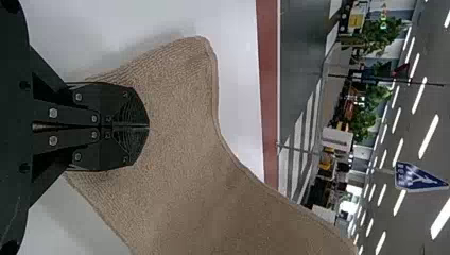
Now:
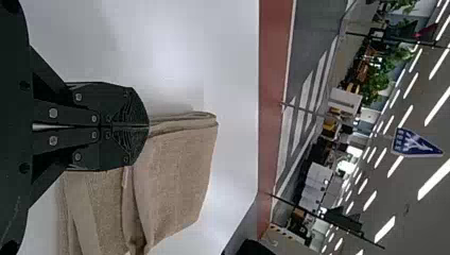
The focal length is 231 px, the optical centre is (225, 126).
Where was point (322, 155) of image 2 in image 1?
[322, 197]
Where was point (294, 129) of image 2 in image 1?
[291, 170]
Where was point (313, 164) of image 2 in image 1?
[314, 206]
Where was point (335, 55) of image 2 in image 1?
[321, 96]
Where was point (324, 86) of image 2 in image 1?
[315, 126]
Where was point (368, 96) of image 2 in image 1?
[358, 133]
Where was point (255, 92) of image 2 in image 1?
[258, 128]
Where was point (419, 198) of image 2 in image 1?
[433, 236]
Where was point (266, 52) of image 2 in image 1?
hidden
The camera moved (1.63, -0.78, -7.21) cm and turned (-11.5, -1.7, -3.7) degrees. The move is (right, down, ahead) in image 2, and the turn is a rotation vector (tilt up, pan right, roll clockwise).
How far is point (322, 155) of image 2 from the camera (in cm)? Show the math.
In image 1: (322, 197)
Lens distortion: small
With the camera's turn undone = (322, 197) rotated by (11.5, 1.7, 3.7) degrees = (323, 155)
Disparity in x = 323 - 322 = 1 px, too small to triangulate
Depth by eye ≈ 894.8 cm
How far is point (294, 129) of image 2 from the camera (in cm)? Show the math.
In image 1: (291, 170)
Lens distortion: small
With the camera's turn undone = (291, 170) rotated by (11.5, 1.7, 3.7) degrees = (296, 128)
Disparity in x = 296 - 294 = 2 px, too small to triangulate
Depth by eye ≈ 514.1 cm
